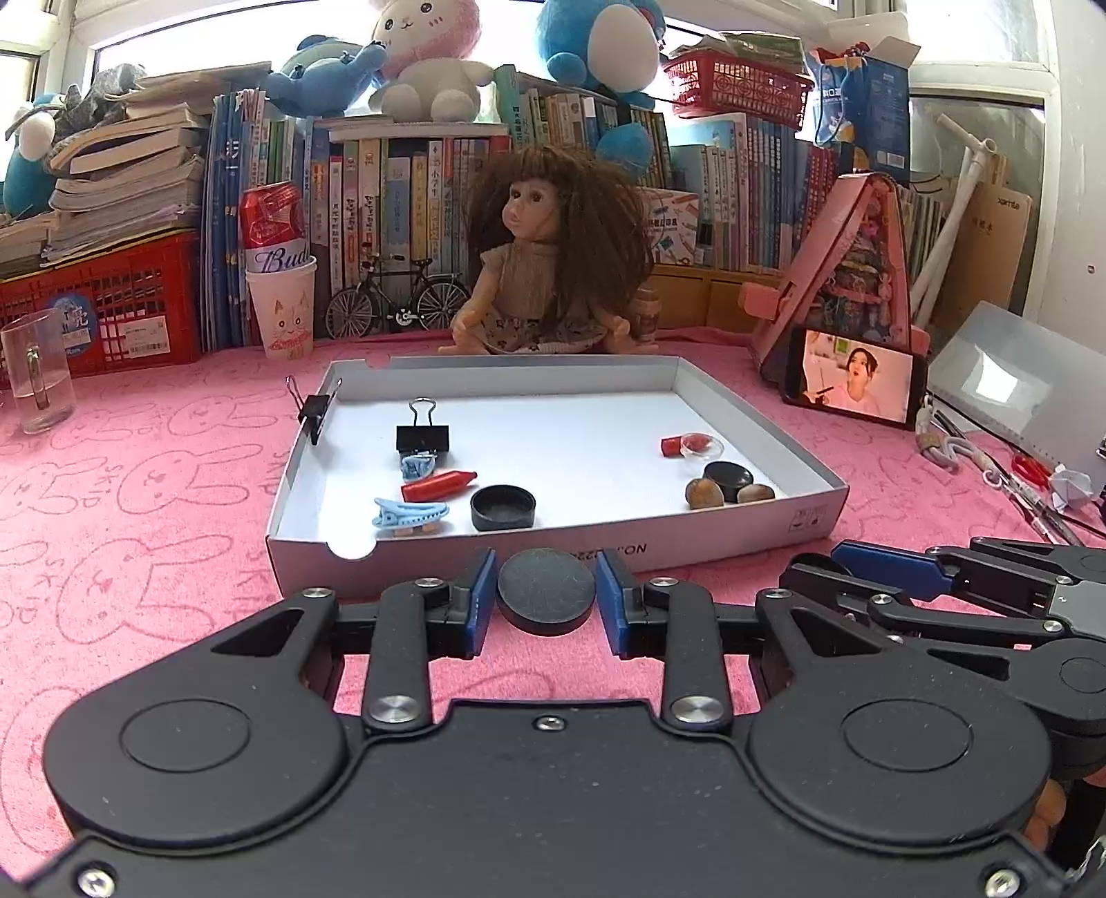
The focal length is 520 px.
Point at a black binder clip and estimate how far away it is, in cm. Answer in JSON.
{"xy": [413, 438], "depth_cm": 31.0}
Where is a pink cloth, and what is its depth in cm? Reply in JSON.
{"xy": [136, 512], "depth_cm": 23.8}
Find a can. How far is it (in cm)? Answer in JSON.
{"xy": [270, 213], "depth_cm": 40.8}
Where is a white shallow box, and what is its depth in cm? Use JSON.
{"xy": [570, 428], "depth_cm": 38.3}
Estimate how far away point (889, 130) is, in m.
0.590
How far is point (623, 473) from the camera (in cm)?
33.0
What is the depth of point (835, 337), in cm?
46.0
